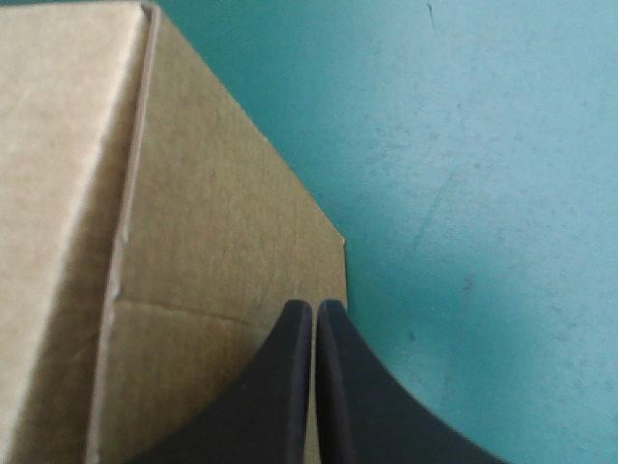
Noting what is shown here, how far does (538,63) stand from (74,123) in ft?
0.745

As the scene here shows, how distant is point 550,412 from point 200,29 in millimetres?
278

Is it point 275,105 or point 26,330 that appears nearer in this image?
point 26,330

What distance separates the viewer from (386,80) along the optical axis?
257mm

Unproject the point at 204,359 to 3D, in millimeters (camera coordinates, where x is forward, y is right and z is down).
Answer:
(95, -21, 30)

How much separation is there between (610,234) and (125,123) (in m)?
0.223

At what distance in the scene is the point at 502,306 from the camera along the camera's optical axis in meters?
0.231

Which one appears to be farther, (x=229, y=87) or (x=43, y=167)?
(x=229, y=87)

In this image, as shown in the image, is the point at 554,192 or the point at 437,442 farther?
the point at 554,192

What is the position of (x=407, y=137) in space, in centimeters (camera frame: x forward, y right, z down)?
(25.1, 5.3, -3.8)

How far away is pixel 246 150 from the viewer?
123 mm

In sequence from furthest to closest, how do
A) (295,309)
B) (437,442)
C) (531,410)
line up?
(531,410) > (295,309) > (437,442)

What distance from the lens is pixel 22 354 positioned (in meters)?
0.063

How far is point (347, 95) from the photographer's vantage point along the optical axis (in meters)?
0.263

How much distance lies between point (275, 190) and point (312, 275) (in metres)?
0.047

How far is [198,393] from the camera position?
0.302 ft

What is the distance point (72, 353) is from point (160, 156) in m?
0.034

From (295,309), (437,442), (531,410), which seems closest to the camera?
(437,442)

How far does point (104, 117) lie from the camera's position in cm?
7.4

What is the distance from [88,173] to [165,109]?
0.067 feet

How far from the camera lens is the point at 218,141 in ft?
0.350

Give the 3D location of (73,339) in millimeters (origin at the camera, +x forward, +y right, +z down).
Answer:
(67, -33, 18)

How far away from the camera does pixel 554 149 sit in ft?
0.757
